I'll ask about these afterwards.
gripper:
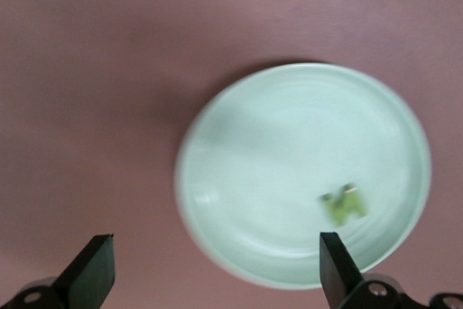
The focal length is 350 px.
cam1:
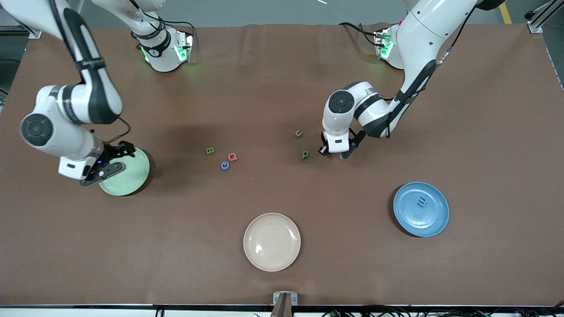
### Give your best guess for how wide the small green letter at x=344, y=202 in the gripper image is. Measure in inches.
about 1.4 in

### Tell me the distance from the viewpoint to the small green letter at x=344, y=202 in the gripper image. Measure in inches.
about 11.7 in

